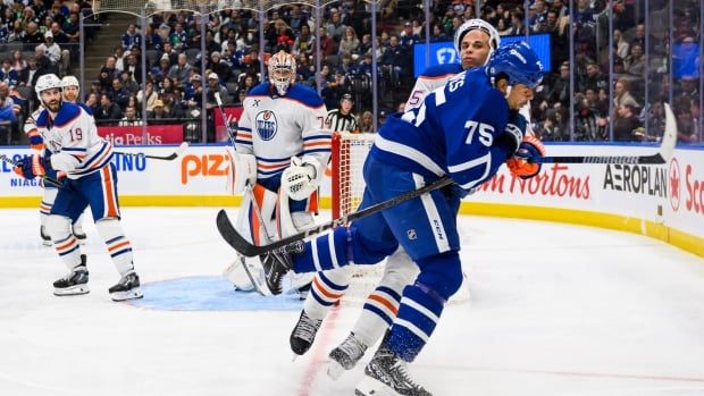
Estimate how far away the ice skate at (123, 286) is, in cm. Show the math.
Endpoints: (108, 291), (140, 284)
Physical span ≈ 16.5 cm
Span in the image = √((140 − 108)² + (291 − 284)²) = 33 px
Focal length ≈ 1920 px
Distance from the camera = focal length × physical span ÷ span in the image = 1920 × 16.5 ÷ 33 = 960.0 cm
